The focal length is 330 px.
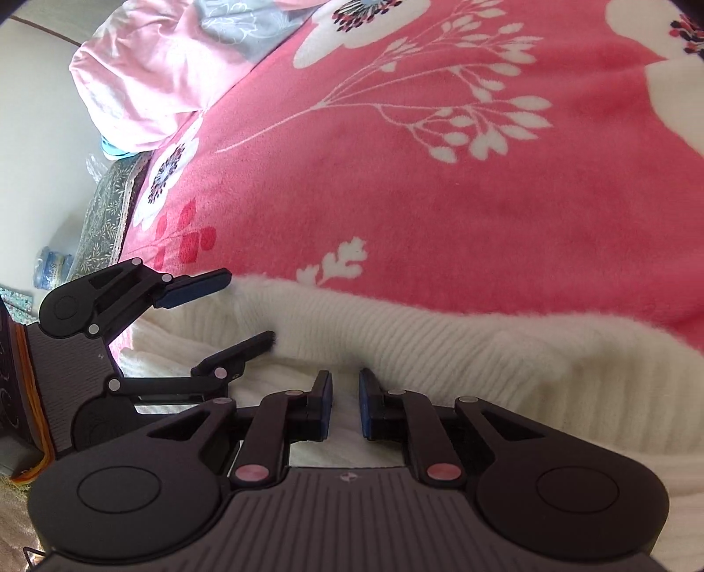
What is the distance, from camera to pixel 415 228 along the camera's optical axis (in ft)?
0.583

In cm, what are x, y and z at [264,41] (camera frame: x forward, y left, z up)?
(38.0, 13.3, 39.9)

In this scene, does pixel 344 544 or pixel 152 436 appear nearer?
pixel 344 544

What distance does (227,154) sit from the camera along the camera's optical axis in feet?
1.196

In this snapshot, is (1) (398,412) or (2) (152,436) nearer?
(2) (152,436)

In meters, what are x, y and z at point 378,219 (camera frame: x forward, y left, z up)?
(0.196, -0.017, 0.049)

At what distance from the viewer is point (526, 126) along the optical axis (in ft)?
0.474

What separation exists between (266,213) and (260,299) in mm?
103

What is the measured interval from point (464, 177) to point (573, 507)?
164 mm

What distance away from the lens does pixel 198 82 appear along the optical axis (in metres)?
0.435

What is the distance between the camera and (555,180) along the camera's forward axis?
131mm

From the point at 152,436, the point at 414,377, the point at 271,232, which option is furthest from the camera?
the point at 271,232

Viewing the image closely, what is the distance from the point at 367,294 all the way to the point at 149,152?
0.788 meters

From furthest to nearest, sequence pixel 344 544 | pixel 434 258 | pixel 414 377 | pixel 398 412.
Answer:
pixel 434 258 → pixel 414 377 → pixel 398 412 → pixel 344 544

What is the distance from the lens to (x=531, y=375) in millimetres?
95

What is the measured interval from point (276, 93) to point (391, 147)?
0.239 metres

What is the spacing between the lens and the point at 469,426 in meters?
0.077

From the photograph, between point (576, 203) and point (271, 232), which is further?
point (271, 232)

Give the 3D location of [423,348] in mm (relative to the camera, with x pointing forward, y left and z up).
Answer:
(120, -27, -18)

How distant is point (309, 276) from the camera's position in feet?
0.730

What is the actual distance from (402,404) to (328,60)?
1.166ft

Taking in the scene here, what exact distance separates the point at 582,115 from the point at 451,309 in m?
0.133

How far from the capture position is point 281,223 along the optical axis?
258 mm
